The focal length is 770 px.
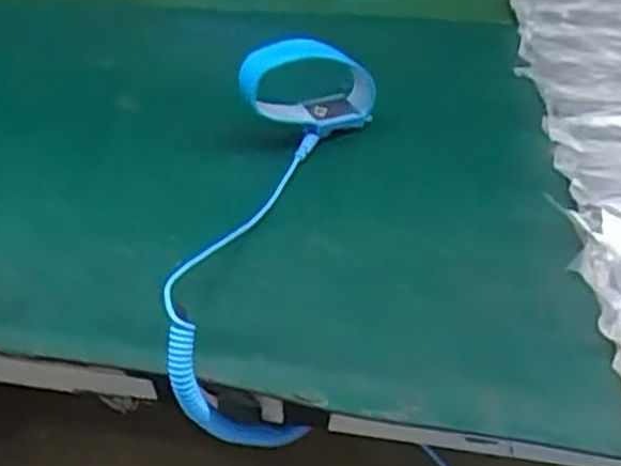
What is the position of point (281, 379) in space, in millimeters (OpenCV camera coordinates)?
(-11, 54, 283)

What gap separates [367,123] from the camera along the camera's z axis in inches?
17.15

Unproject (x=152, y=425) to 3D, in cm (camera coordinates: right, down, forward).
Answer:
(-23.2, 28.3, 111.3)

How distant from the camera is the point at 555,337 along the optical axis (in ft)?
0.97

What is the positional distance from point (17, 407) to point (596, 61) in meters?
1.02

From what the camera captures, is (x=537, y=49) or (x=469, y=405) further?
(x=537, y=49)

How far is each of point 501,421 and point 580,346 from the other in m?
0.05

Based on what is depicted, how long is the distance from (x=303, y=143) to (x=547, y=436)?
20.0 centimetres

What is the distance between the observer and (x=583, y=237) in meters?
0.33

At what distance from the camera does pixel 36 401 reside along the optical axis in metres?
1.16

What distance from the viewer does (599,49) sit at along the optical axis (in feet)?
1.53

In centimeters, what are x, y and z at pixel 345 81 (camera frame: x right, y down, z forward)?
(1.9, -8.4, 43.1)

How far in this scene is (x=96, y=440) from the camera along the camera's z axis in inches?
45.08

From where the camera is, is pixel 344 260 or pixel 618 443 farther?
pixel 344 260

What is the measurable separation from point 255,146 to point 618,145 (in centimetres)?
17.9

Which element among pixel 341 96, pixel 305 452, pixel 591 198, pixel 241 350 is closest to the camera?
pixel 241 350

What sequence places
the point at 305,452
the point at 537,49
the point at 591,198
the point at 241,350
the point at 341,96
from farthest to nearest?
the point at 305,452 > the point at 537,49 > the point at 341,96 > the point at 591,198 > the point at 241,350

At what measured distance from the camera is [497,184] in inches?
15.75

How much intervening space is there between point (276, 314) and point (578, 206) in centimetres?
13.7

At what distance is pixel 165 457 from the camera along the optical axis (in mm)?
1114

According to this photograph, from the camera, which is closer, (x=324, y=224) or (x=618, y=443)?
(x=618, y=443)

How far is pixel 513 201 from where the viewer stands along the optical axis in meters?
0.38

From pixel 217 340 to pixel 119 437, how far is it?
91.1 cm
